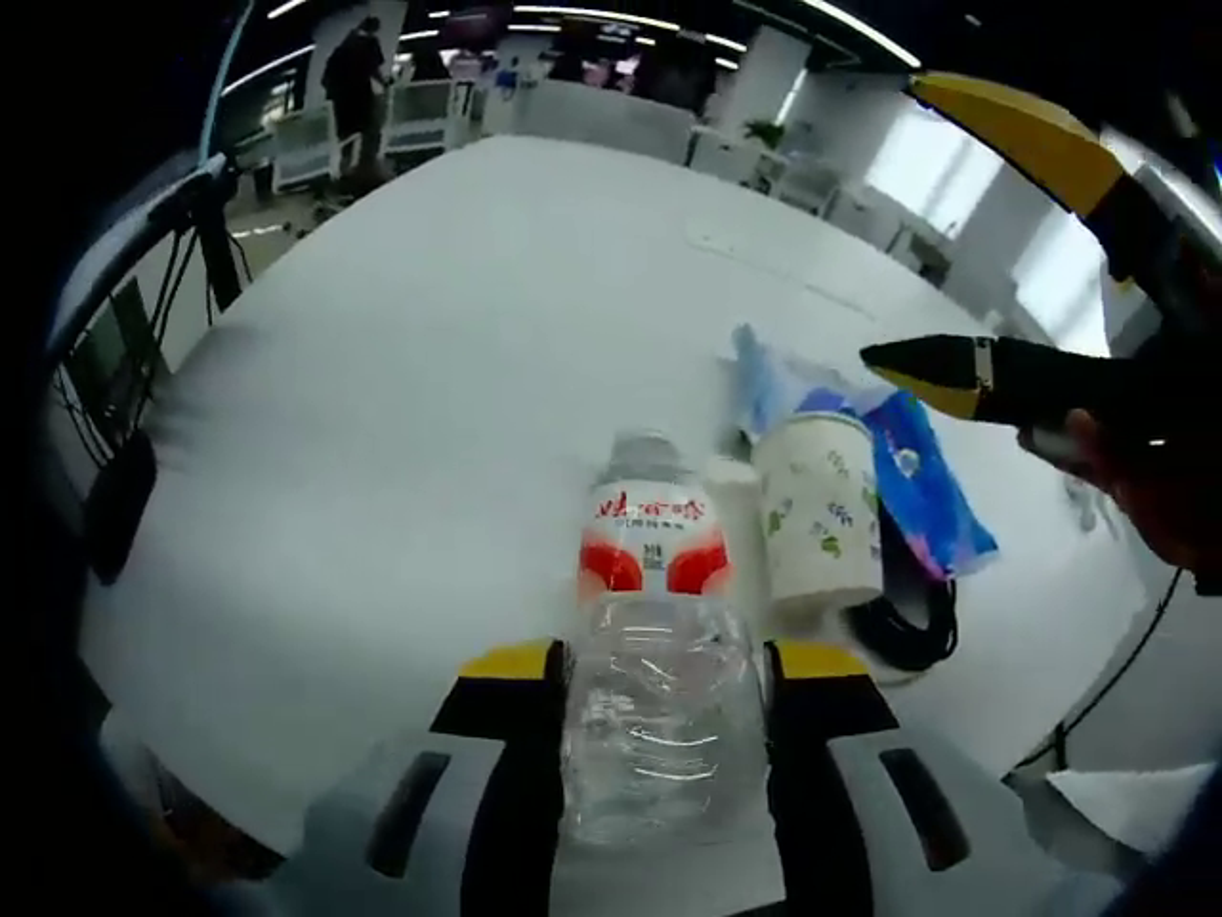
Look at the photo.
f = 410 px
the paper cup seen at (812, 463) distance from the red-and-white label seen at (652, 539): 10.9 cm
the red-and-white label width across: 3.4 cm
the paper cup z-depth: 17.1 cm
